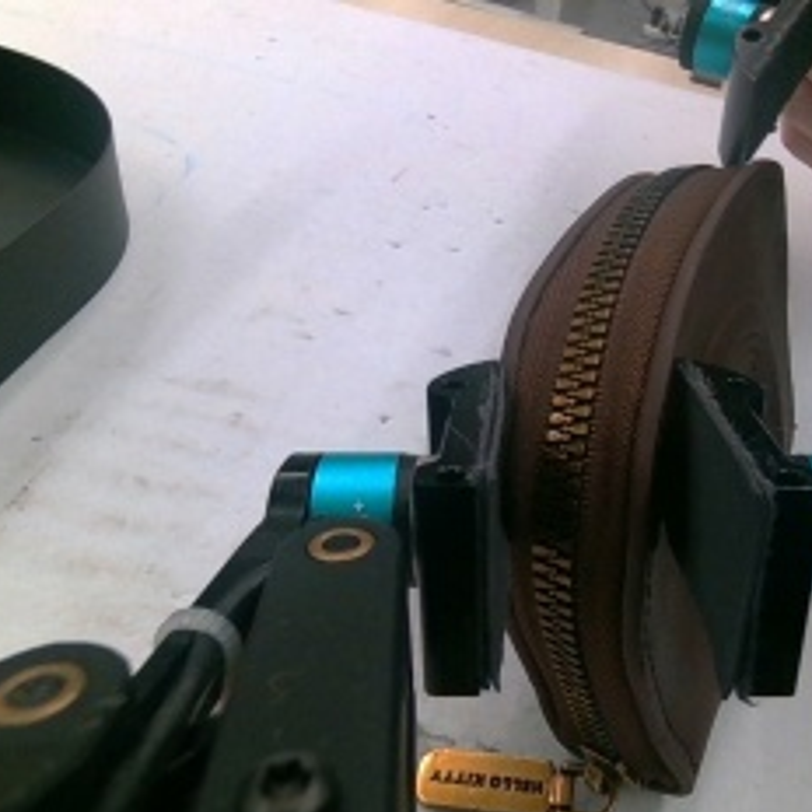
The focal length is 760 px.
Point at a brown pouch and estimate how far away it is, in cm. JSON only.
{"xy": [659, 288], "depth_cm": 9.8}
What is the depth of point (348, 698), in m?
0.054
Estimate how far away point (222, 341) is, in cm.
20.4
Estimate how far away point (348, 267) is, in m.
0.238
